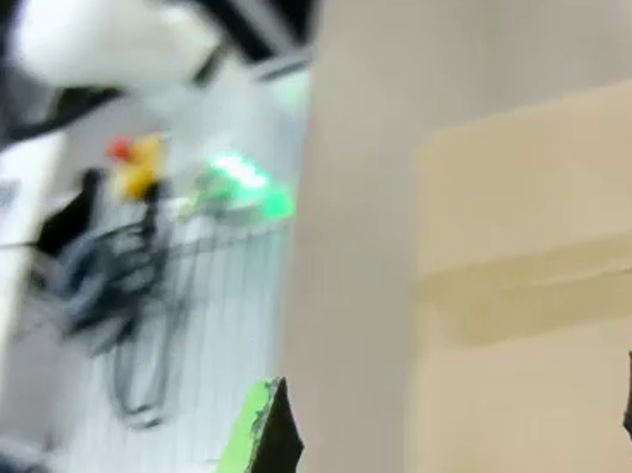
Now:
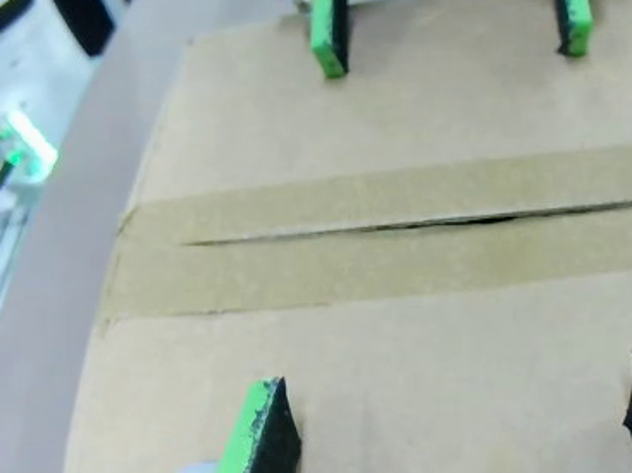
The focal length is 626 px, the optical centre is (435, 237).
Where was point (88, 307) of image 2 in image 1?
[351, 332]
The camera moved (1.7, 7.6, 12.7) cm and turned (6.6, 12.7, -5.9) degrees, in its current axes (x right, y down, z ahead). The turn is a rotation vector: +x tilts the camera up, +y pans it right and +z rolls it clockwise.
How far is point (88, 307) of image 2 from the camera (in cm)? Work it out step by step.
In image 1: (351, 332)
Lens distortion: too large to triangulate
Estimated depth ≈ 31.4 cm
